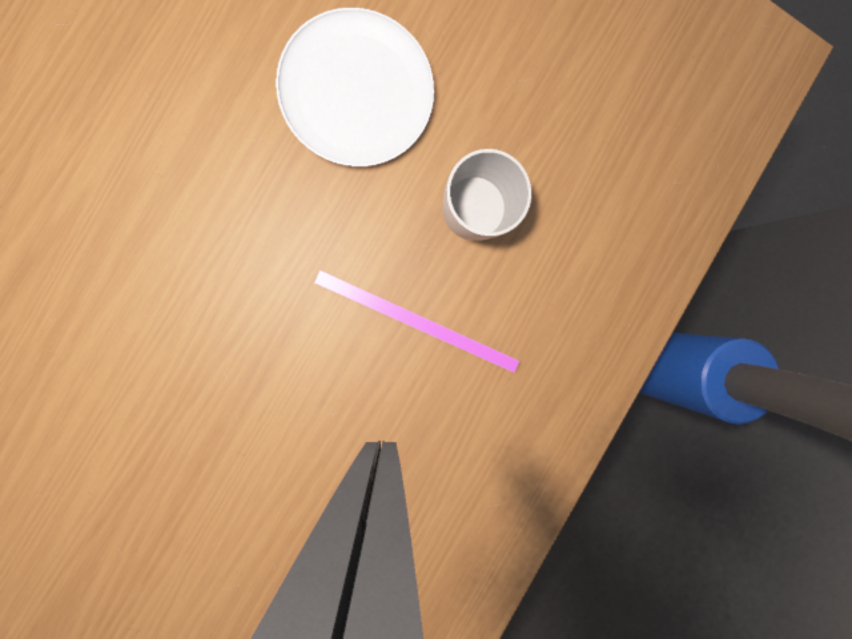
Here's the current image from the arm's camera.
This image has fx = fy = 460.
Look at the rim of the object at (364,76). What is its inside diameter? about 14.5cm
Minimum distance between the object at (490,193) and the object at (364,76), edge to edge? about 5.1cm
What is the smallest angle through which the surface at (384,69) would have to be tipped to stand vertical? about 90 degrees
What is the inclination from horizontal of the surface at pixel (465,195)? about 0 degrees
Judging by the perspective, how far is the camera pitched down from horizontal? about 84 degrees
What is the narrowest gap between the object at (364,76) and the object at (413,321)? about 10.4cm
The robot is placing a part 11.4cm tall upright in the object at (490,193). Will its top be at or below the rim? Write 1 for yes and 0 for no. 0
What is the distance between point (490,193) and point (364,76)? about 16.8cm
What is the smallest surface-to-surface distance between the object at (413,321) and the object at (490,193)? about 8.8cm
